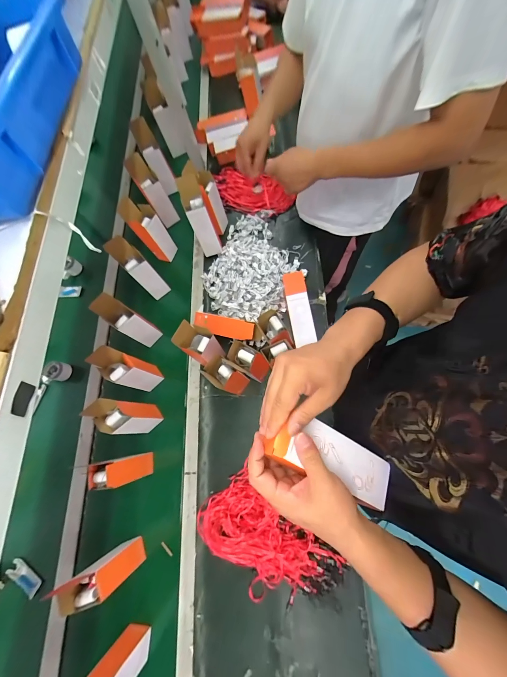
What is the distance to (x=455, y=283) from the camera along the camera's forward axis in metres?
0.332

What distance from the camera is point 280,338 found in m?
0.632

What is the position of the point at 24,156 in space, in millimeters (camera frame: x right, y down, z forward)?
(-285, -227, 323)

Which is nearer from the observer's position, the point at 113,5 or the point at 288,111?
the point at 113,5

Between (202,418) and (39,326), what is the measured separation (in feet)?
1.672

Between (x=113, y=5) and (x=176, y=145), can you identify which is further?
(x=176, y=145)

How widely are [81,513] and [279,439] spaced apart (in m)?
0.768

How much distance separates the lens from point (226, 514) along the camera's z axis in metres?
0.670

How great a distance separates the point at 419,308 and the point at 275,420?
27.2 centimetres

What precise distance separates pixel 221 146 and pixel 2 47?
789mm

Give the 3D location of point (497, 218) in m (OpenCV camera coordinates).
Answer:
(0.270, -0.133, 0.288)

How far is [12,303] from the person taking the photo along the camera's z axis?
317 mm

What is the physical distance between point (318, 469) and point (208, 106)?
1656 mm

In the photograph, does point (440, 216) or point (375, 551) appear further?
point (440, 216)

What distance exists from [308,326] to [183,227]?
0.665 metres

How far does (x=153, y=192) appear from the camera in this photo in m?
0.910

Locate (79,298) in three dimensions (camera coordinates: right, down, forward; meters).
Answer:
(-0.672, -0.154, 1.006)

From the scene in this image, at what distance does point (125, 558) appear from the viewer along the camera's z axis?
0.628 meters

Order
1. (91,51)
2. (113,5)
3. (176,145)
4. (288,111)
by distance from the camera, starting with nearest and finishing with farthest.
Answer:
1. (91,51)
2. (113,5)
3. (288,111)
4. (176,145)

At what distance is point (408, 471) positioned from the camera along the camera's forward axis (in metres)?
0.323

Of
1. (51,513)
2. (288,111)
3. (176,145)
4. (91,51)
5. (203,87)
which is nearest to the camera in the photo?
(91,51)

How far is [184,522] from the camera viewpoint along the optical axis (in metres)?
0.699

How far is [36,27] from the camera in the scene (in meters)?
0.336
